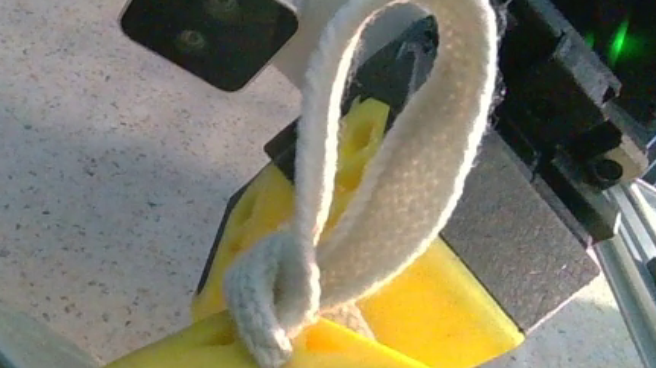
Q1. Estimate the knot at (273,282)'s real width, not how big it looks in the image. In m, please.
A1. 0.014m

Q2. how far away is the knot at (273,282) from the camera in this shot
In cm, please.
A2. 7.7cm

